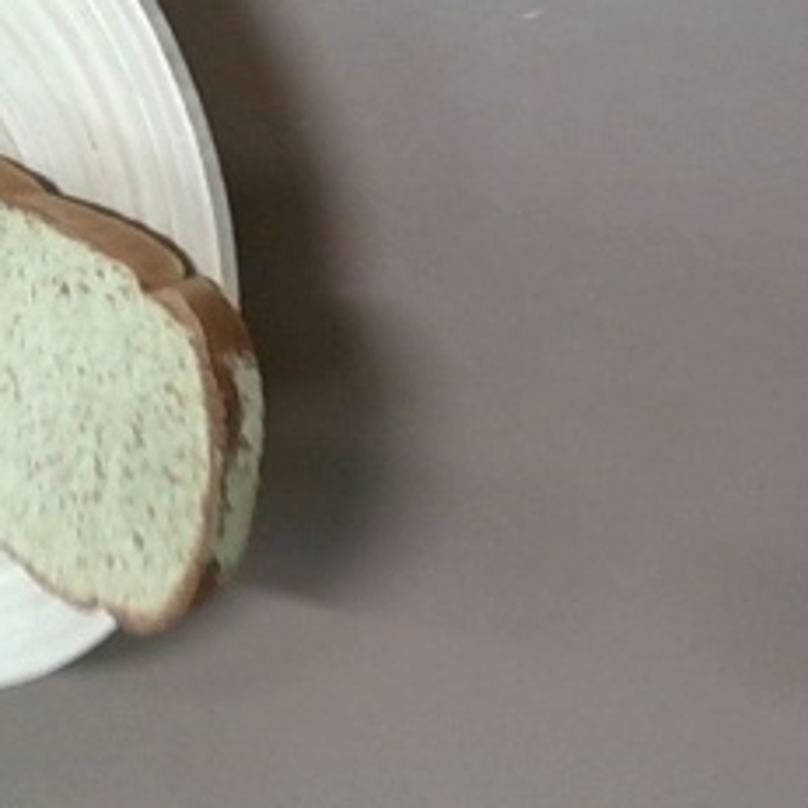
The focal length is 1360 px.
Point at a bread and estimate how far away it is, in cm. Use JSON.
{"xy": [85, 376], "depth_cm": 37.6}
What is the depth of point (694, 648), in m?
0.373
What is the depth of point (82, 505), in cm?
38.4
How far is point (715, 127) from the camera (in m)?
0.337
